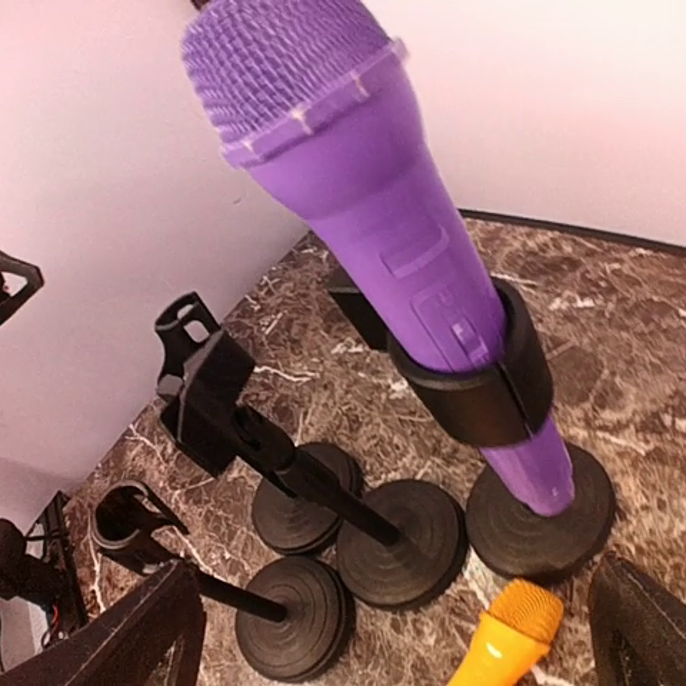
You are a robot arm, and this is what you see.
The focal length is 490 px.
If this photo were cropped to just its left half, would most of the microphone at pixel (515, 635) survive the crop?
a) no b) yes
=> a)
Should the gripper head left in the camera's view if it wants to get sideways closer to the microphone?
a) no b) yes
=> a)
